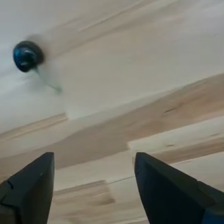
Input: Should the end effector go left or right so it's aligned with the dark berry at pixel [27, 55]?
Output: Left
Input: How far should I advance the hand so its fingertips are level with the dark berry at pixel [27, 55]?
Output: ~9.4 centimeters
